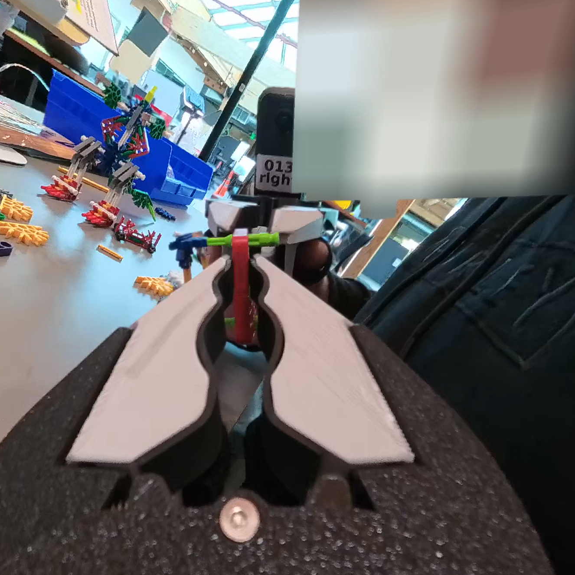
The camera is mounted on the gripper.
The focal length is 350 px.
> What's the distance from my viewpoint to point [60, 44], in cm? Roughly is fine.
190cm
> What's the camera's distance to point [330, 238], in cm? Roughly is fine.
367cm
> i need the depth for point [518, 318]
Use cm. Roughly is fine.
21cm
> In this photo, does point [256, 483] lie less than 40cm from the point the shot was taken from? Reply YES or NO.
YES
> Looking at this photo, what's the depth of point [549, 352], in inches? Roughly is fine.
7in
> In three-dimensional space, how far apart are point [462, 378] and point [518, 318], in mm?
45mm
